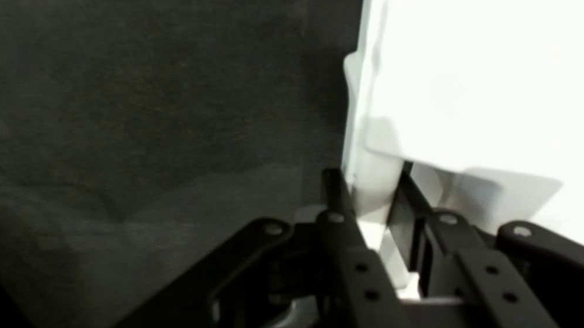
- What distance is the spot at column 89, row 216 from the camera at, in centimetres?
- In this image, the depth of the spot at column 89, row 216 is roughly 21.8 centimetres.
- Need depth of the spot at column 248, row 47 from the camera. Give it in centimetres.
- The spot at column 248, row 47 has a depth from the camera of 15.9 centimetres.
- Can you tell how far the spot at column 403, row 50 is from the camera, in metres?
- In this image, the depth of the spot at column 403, row 50 is roughly 0.112 metres.
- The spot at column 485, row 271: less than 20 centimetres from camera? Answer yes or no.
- yes
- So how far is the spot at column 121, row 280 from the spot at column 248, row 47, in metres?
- Going straight from the spot at column 121, row 280 to the spot at column 248, row 47 covers 0.178 metres.
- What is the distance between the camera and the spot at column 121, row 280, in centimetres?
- In camera coordinates, the spot at column 121, row 280 has a depth of 26.4 centimetres.
